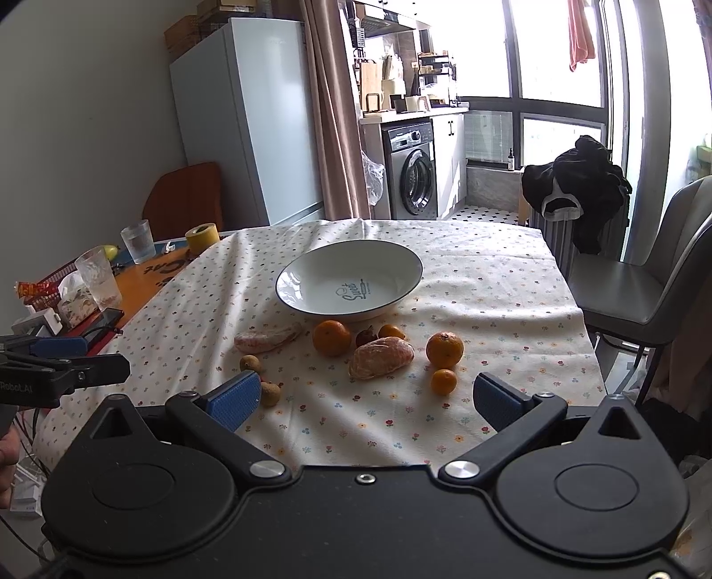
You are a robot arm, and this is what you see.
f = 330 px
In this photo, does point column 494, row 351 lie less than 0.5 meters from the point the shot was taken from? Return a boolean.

True

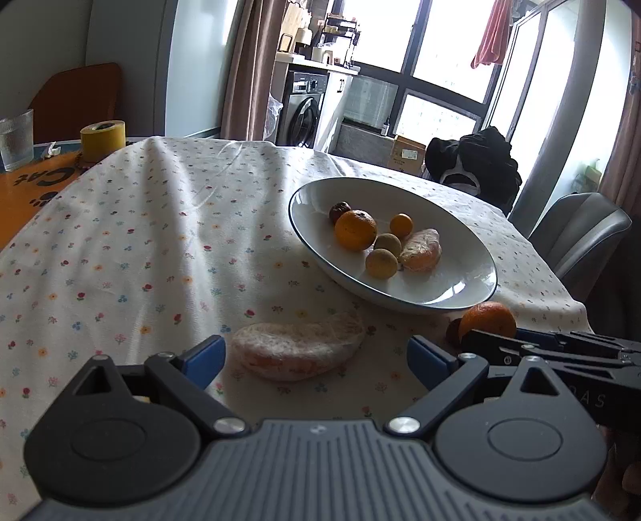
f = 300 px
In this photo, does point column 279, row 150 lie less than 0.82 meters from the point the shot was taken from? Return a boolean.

True

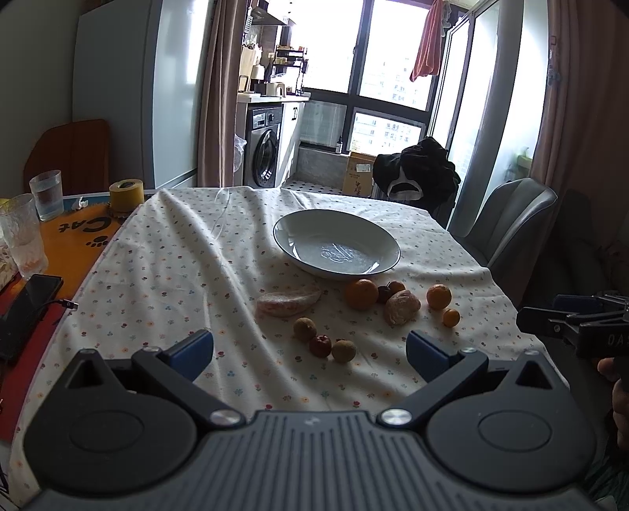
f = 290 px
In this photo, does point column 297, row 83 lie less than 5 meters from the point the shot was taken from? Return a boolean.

True

